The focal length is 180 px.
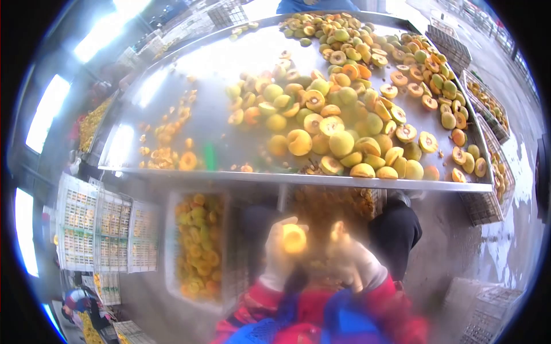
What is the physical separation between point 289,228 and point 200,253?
0.499 meters

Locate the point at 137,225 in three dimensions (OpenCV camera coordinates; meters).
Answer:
(-0.927, 0.307, 0.826)

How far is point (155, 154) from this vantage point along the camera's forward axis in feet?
2.182

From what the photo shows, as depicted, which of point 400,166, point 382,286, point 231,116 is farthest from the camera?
point 231,116

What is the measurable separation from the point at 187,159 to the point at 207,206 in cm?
27.9

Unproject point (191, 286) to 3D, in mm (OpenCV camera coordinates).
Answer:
(-376, 460, 572)

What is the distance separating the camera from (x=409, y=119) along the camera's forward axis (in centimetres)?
42.9

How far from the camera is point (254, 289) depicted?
313 millimetres

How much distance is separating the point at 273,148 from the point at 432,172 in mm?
448

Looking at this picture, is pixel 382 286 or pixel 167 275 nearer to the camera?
pixel 382 286

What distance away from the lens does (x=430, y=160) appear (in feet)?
1.223

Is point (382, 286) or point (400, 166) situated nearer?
point (382, 286)

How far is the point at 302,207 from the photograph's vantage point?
2.299 feet

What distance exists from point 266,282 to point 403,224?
0.318 m

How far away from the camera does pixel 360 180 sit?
1.213 ft

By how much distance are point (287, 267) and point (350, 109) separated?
436mm

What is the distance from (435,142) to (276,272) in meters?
0.533

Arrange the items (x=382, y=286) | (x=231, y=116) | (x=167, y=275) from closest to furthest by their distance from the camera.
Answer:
(x=382, y=286)
(x=231, y=116)
(x=167, y=275)

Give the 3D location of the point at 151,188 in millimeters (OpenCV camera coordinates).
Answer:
(-1208, 104, 1323)

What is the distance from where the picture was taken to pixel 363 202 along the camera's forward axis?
62.3 centimetres

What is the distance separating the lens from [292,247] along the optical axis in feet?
1.141

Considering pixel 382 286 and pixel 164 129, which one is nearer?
pixel 382 286

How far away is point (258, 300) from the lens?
0.295 m
